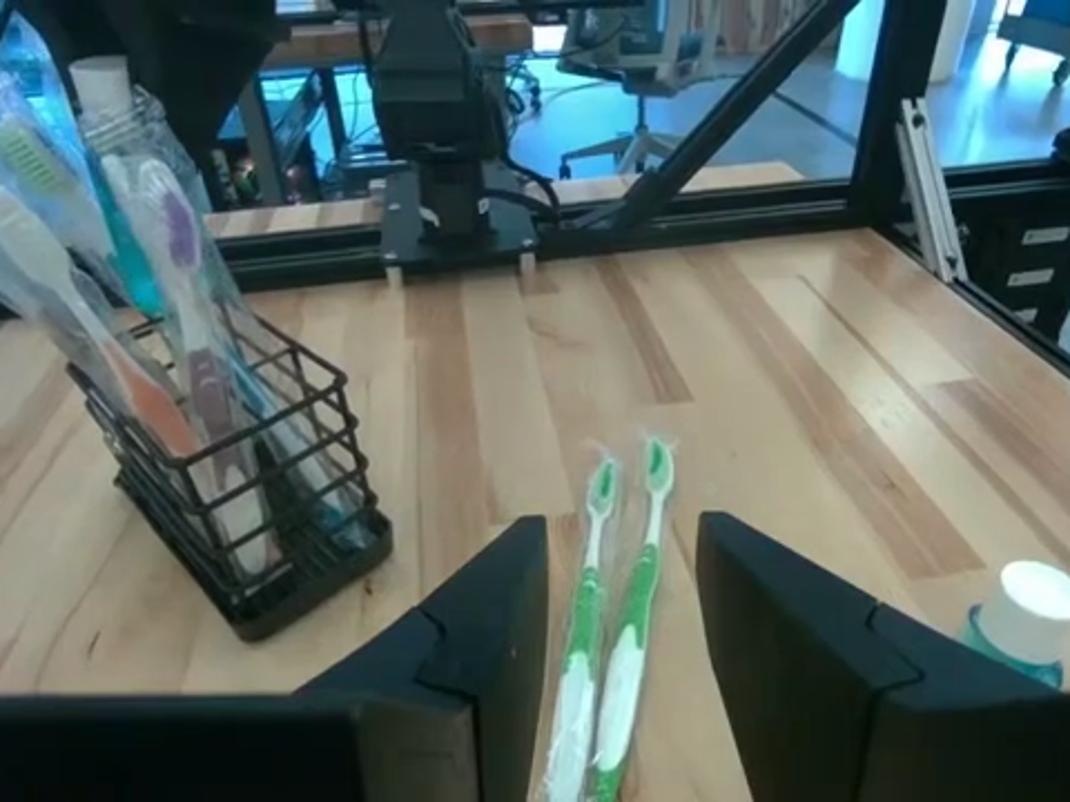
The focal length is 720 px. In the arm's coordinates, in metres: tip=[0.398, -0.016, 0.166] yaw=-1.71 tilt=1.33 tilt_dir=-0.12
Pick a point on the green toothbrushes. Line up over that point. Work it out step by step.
Green toothbrushes: pixel (636, 598)
Where the gripper would land: below the picture
Error right in the picture ≈ 0.011 m
Error up in the picture ≈ 0.132 m
Picture right, in the arm's axes = (cos(yaw), sin(yaw)) = (cos(-1.71), sin(-1.71)) = (-0.139, -0.990)
Picture up, in the arm's axes = (-sin(yaw), cos(yaw)) = (0.990, -0.139)
Move = error right * picture right + error up * picture up = 0.011 * (-0.139, -0.990) + 0.132 * (0.990, -0.139) = (0.129, -0.029) m
Target = tip + move = (0.398, -0.016) + (0.129, -0.029) = (0.527, -0.045) m
Distance to move = sqrt(0.129^2 + (-0.029)^2) = 0.132 m
Lined up already (within 0.02 m)? 0.132 >= 0.02, so no
